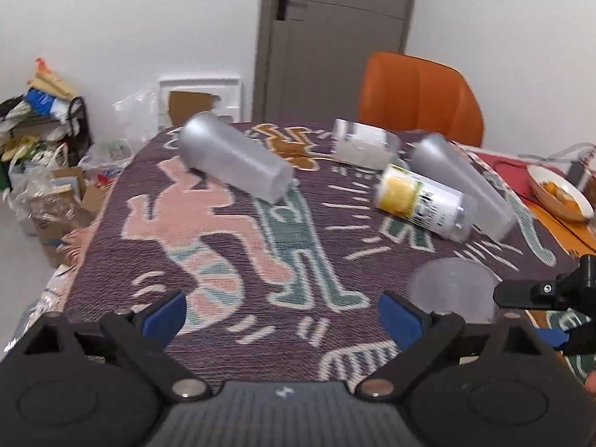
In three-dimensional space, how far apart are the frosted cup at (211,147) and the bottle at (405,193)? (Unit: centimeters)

~25.2 centimeters

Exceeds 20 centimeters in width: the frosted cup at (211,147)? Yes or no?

no

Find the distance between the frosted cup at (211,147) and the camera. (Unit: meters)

About 0.401 meters from the camera.

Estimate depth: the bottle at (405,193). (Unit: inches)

14.7 inches.

